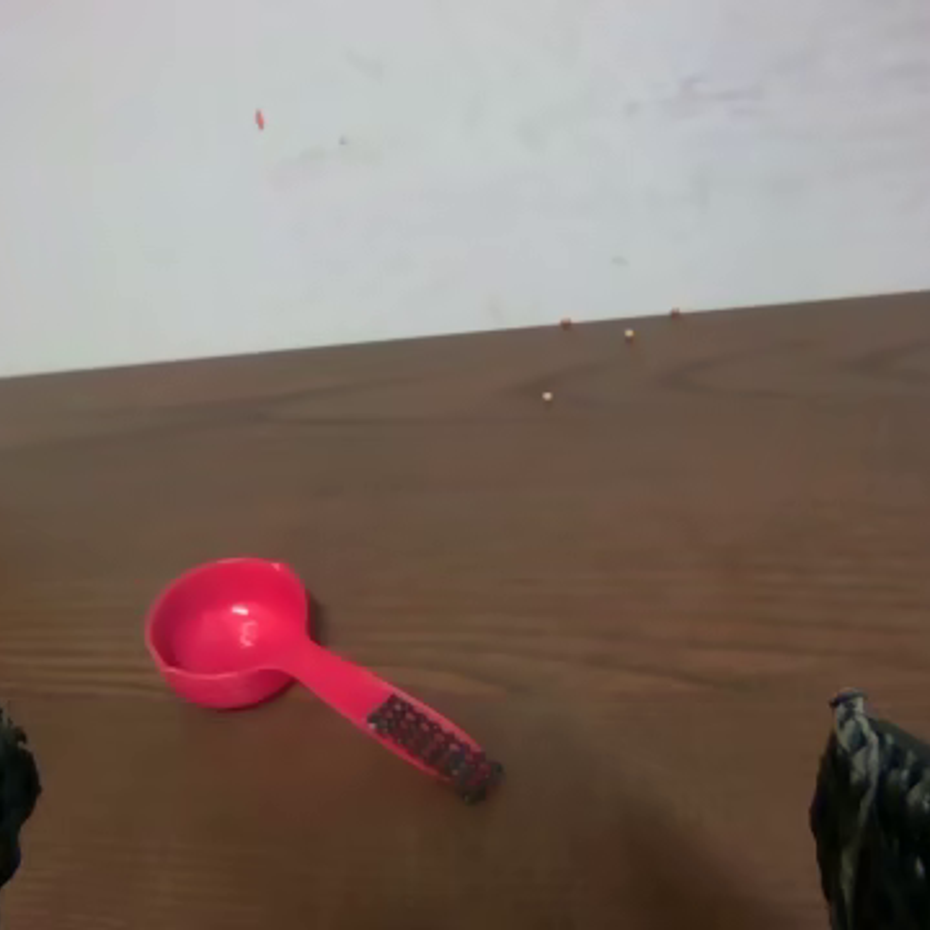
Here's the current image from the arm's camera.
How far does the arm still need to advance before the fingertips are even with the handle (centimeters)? Along the tool axis, the handle sits beyond the tool tip by 16.0 centimeters.
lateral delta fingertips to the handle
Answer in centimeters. Seen from the wrist camera, the handle is offset from the fingertips by 1.9 centimeters to the left.
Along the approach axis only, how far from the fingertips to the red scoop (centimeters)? The forward offset of the red scoop from the gripper's fingertips along the approach axis is 21.6 centimeters.
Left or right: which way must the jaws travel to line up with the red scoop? With respect to the fingers, the red scoop is located on the left.
